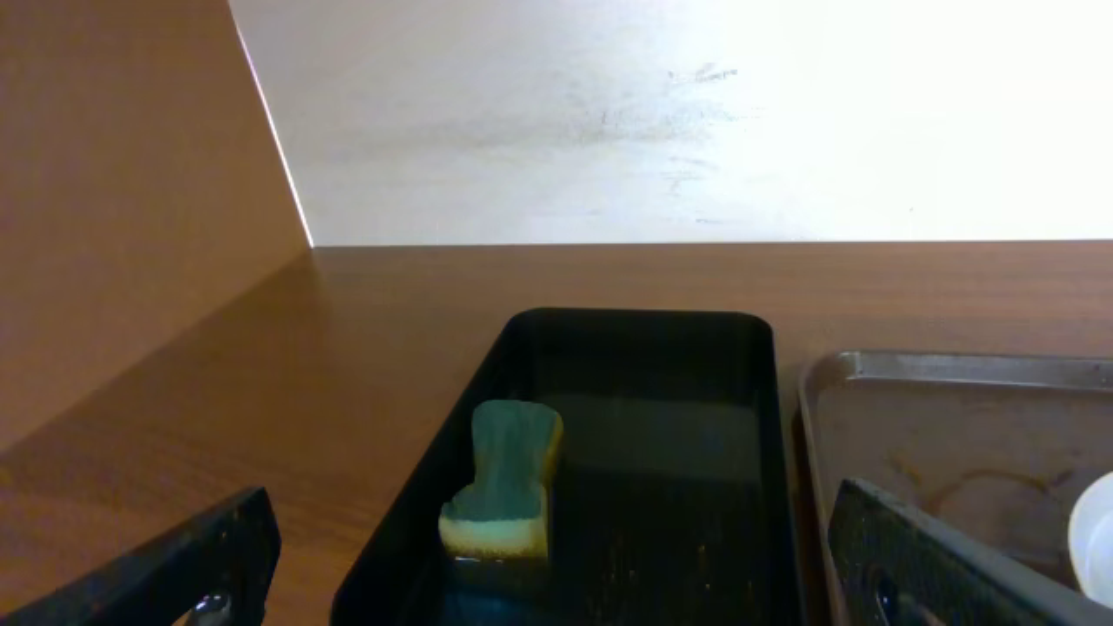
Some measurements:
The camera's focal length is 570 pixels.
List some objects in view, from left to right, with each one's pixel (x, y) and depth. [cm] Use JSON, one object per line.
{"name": "green sponge", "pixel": [503, 513], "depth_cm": 28.0}
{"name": "black plastic tray", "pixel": [672, 501], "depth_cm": 31.2}
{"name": "brown metal tray", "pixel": [999, 449], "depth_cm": 31.4}

